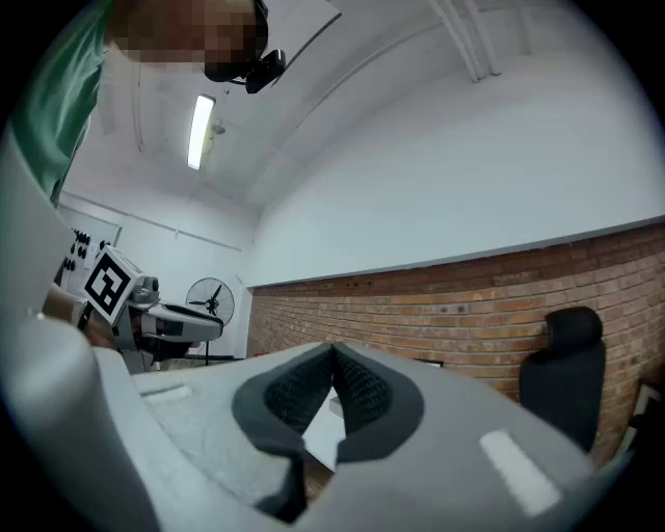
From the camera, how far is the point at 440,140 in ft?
2.351

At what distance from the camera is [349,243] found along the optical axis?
3.499 feet

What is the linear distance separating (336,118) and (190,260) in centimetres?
307.4

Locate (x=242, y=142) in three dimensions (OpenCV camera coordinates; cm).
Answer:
(-127.2, -170.8, 167.5)

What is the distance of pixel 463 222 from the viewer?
57.9 cm

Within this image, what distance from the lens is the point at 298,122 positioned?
1.468 meters

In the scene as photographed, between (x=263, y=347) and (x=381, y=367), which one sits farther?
(x=263, y=347)

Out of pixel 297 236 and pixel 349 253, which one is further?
pixel 297 236

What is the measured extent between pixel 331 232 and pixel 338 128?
1426mm

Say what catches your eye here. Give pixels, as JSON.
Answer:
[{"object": "tube light", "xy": [201, 131]}]

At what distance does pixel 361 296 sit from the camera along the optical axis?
3.489 feet

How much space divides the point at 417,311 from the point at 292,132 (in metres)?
2.312

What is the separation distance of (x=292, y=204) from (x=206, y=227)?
1851 millimetres

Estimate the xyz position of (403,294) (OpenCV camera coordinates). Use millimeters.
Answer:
(406, 173, 856)

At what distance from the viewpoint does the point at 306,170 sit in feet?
6.706

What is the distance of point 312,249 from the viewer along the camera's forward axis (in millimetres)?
1376

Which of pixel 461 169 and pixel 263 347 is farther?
pixel 263 347

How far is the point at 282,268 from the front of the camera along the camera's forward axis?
1721 mm
